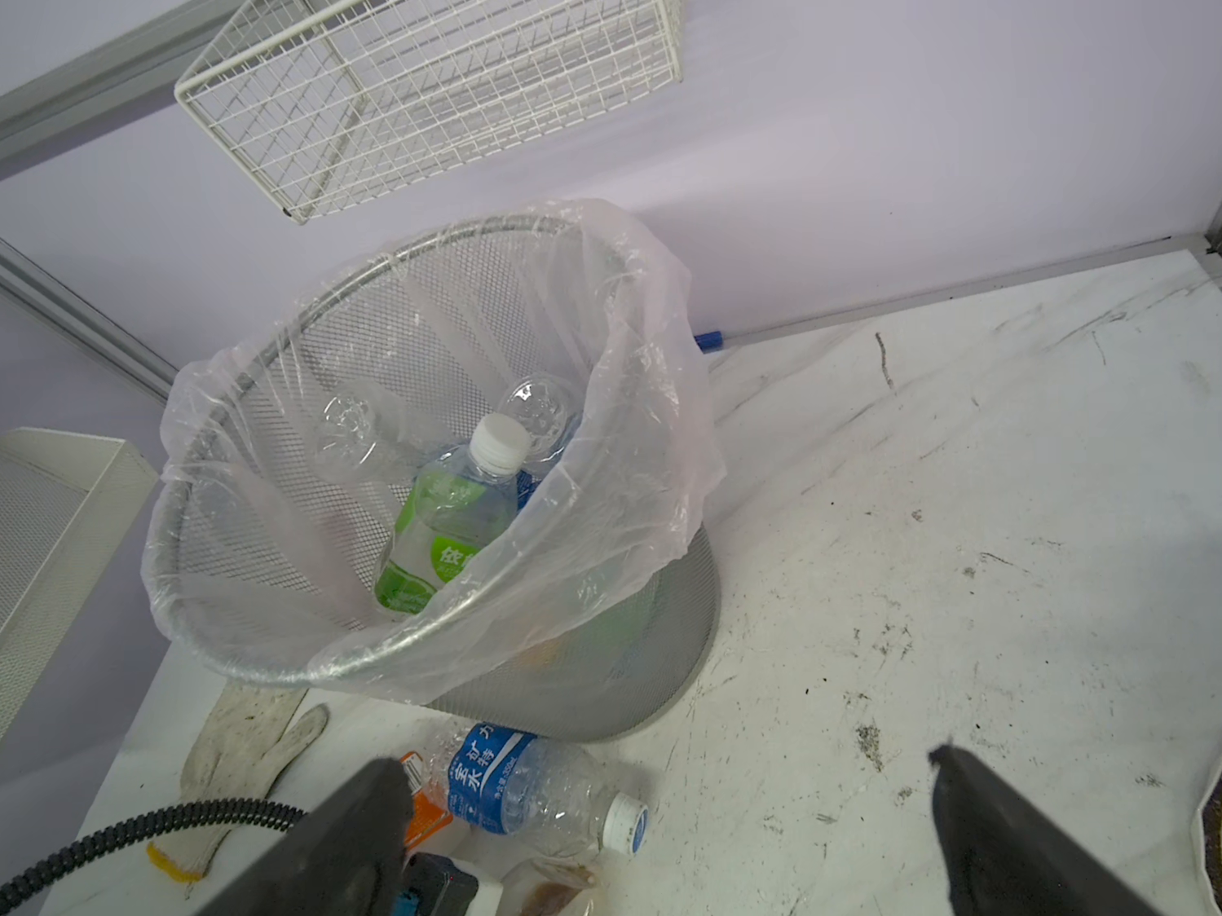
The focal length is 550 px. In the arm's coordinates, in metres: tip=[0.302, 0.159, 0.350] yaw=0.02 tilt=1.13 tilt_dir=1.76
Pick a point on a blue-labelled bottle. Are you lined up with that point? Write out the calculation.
Blue-labelled bottle: pixel (531, 790)
Where the gripper would land if it went straight down: (836, 865)
Error right in the image ≈ -0.187 m
Error up in the image ≈ 0.041 m
Image right, in the arm's axes = (cos(yaw), sin(yaw)) = (cos(0.02), sin(0.02)) = (1.000, 0.020)
Image up, in the arm's axes = (-sin(yaw), cos(yaw)) = (-0.020, 1.000)
Move = error right · image right + error up · image up = -0.187 · (1.000, 0.020) + 0.041 · (-0.020, 1.000) = (-0.188, 0.037) m
Goal = tip + move = (0.302, 0.159) + (-0.188, 0.037) = (0.114, 0.196) m
Length of the move = √((-0.188)² + 0.037²) = 0.192 m
Lined up (within 0.02 m)? 0.192 ≥ 0.02, so no
